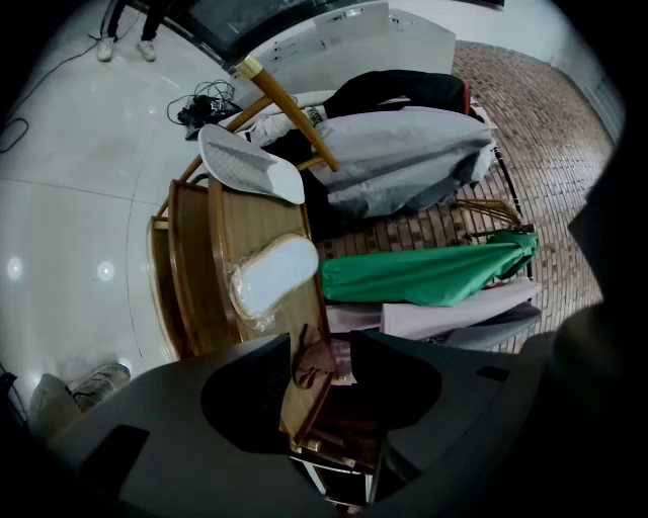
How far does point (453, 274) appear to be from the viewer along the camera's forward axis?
0.292 m

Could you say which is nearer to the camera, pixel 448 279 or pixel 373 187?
pixel 448 279

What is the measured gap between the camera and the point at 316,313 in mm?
401

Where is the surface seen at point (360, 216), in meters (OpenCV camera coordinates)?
(0.152, -0.157, 0.553)

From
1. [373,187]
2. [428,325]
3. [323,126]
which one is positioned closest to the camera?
[428,325]

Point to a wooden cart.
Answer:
(197, 274)

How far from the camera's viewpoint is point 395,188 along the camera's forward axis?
45.2 centimetres

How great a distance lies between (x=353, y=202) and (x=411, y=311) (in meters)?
0.377

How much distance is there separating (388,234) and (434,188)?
0.269 m

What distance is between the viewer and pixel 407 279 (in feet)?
1.118

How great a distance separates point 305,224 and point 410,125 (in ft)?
1.347

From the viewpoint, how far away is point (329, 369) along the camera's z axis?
0.357 meters

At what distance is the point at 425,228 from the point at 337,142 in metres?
0.510

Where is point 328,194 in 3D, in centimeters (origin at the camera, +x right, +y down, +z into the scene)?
(3.0, -22.9, 53.1)

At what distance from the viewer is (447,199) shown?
21.19 inches

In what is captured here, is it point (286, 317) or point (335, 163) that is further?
point (335, 163)

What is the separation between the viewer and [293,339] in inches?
11.83

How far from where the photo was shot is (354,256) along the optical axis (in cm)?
41.6
